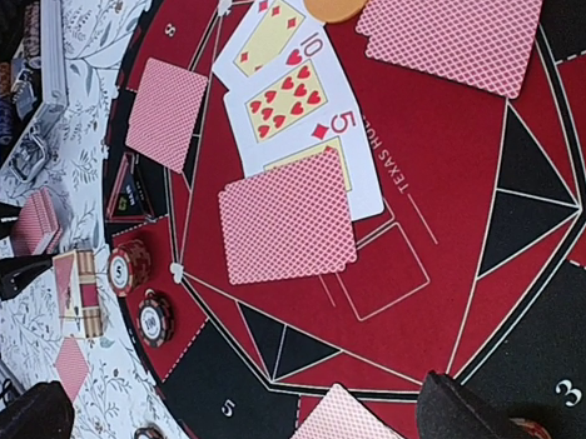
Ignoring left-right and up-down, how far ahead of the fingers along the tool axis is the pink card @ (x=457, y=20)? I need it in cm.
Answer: Approx. 13.7 centimetres.
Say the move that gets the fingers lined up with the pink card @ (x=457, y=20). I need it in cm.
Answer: About 10.9 centimetres right and 8.6 centimetres up.
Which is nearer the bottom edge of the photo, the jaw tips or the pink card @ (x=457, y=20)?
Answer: The jaw tips are closer to the bottom edge than the pink card @ (x=457, y=20).
